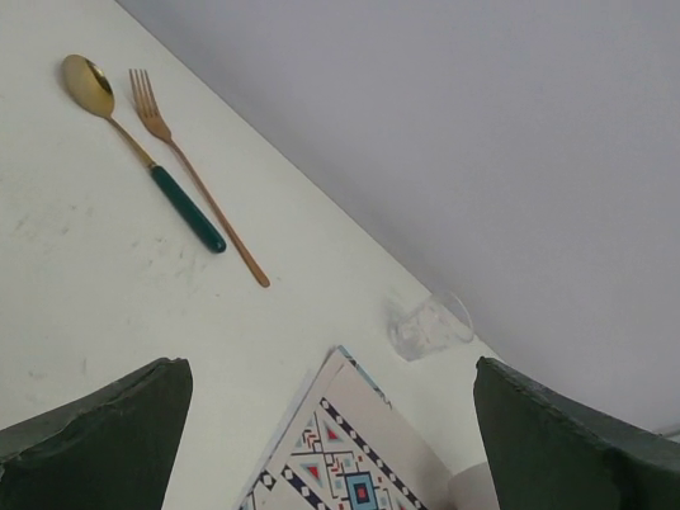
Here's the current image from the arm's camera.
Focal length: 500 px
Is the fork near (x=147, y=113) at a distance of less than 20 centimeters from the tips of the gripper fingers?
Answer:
No.
